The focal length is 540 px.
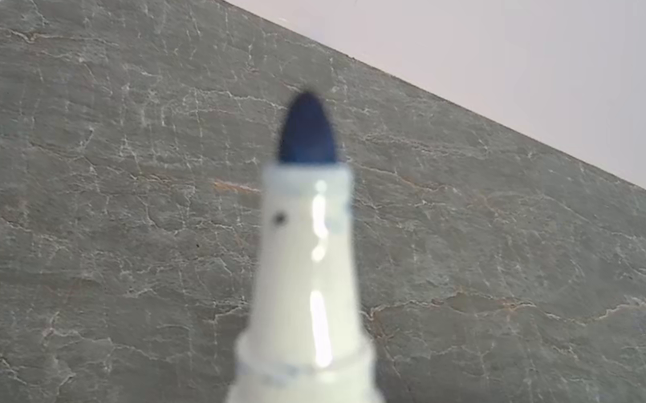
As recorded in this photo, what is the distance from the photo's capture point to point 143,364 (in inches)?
10.72

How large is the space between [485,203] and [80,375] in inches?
13.67

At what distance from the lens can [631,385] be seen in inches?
16.59

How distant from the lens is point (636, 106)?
0.542m

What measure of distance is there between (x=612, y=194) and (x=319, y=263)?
59.1 cm

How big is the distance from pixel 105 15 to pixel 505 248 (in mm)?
355

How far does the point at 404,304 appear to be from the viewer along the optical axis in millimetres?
372

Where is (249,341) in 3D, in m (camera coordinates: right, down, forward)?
(-0.007, 0.013, 0.053)

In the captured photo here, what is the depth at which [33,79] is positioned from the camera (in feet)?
1.150

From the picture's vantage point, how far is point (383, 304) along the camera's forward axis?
365 millimetres

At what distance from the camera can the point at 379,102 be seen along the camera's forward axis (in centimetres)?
49.5

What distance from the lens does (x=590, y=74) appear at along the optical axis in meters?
0.522

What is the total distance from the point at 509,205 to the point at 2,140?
1.291 ft

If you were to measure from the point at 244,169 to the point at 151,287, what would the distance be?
0.113 metres

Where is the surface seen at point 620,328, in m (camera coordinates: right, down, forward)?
(0.241, 0.100, 0.455)

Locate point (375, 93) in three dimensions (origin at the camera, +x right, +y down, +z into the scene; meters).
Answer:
(0.045, -0.086, 0.498)

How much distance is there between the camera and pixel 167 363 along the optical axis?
0.913ft
